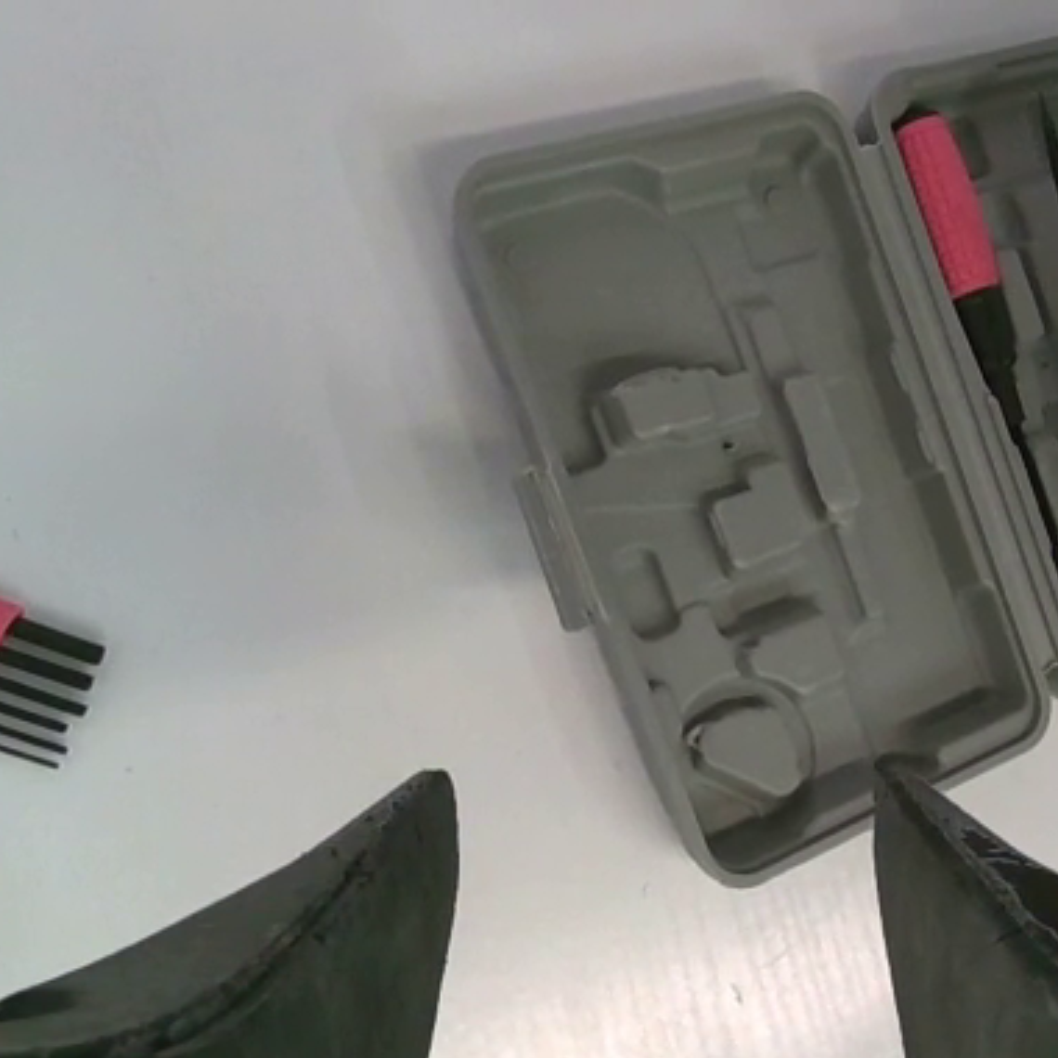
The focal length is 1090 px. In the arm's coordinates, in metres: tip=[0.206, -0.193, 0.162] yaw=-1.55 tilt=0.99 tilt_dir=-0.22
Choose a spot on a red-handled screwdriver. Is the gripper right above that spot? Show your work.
Red-handled screwdriver: at (934, 160)
Where the gripper would land: (477, 779)
Error right in the picture ≈ 0.128 m
Error up in the picture ≈ 0.181 m
Picture right, in the arm's axes = (cos(yaw), sin(yaw)) = (cos(-1.55), sin(-1.55)) = (0.021, -1.000)
Picture up, in the arm's axes = (-sin(yaw), cos(yaw)) = (1.000, 0.021)
Move = error right × picture right + error up × picture up = 0.128 × (0.021, -1.000) + 0.181 × (1.000, 0.021) = (0.184, -0.124) m
Target = tip + move = (0.206, -0.193) + (0.184, -0.124) = (0.390, -0.317) m
Length of the move = √(0.184² + (-0.124)²) = 0.222 m
Lined up (within 0.02 m)? 0.222 ≥ 0.02, so no
